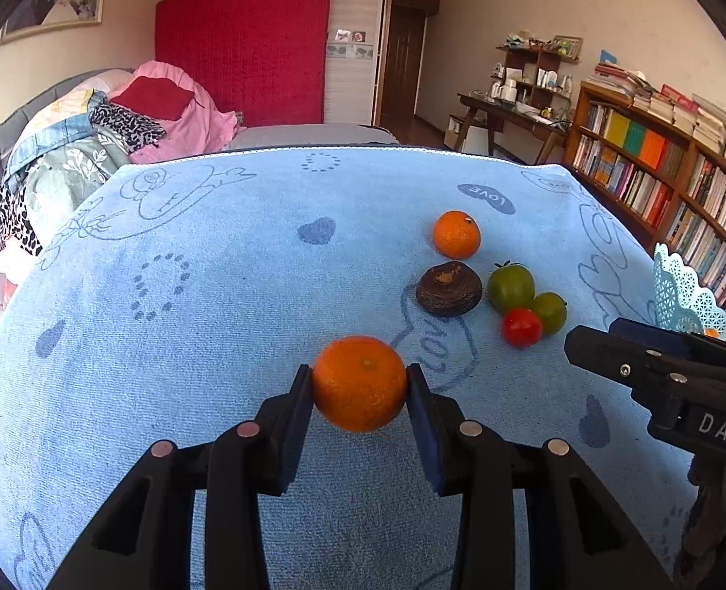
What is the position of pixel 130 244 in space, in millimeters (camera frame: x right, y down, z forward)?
(-207, -45, 204)

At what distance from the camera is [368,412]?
10.3cm

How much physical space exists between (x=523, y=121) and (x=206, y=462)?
2.058 metres

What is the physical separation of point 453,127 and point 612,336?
317.0 cm

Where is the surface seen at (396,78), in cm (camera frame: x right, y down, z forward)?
(59.4, -379.1, 422.3)

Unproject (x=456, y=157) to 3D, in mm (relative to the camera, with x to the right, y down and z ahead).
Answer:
(151, -221, 428)

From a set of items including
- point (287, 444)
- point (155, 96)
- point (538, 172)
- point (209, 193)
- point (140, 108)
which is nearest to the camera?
point (287, 444)

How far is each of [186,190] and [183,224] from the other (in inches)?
2.91

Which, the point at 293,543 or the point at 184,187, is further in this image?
the point at 184,187

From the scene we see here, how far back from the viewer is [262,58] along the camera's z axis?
2030 mm

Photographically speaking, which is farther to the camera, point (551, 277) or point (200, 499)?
point (551, 277)

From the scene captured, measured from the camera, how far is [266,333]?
16.5 centimetres

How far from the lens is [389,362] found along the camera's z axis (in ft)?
0.372

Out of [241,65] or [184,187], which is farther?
[241,65]

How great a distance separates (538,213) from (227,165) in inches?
15.54

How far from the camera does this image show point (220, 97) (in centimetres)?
217.3

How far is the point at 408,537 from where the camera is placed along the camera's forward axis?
3.84 inches

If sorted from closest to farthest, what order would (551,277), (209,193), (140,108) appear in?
1. (551,277)
2. (209,193)
3. (140,108)

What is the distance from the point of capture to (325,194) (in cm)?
28.4

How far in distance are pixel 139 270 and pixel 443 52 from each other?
484.6 centimetres

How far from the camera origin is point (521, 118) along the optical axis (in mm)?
1440

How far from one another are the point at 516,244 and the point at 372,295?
0.164 meters

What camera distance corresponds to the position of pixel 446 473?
0.065 meters
